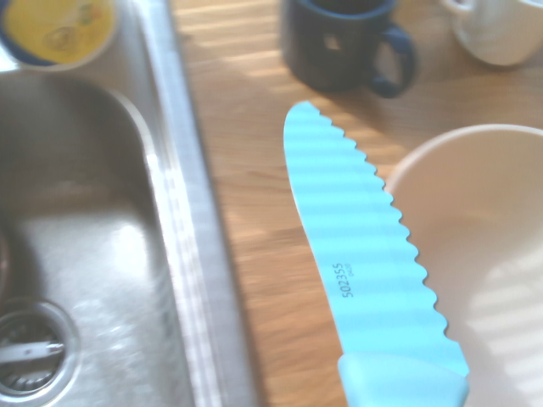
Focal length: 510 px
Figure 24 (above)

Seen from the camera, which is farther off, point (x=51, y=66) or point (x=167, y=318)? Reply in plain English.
Point (x=167, y=318), it's more distant.

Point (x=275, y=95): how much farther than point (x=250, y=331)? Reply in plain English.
Around 0.072m deeper.

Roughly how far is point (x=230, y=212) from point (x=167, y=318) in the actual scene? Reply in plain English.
Close to 0.192m.

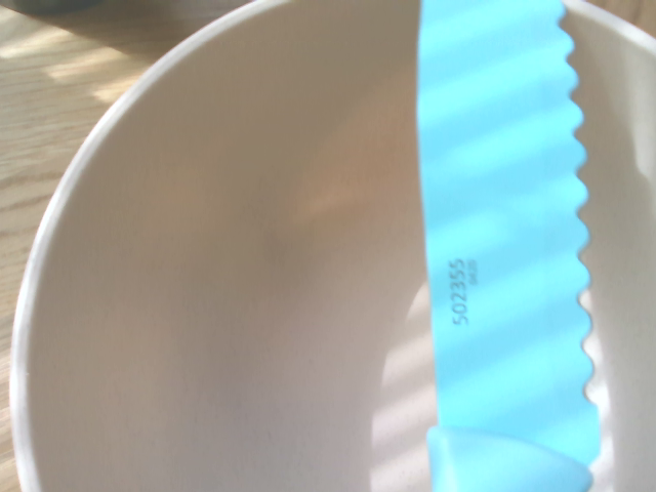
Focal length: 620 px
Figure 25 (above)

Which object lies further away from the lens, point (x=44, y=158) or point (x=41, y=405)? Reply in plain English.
My answer is point (x=44, y=158).

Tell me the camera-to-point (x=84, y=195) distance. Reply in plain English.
Somewhere near 0.153m.

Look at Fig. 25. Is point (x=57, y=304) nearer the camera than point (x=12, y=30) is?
Yes.

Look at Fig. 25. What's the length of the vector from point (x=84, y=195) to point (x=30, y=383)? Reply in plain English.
approx 0.046m

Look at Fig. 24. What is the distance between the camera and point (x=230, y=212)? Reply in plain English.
About 0.411m from the camera.

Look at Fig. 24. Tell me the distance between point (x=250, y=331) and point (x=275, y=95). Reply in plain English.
Best guess: 0.203m.

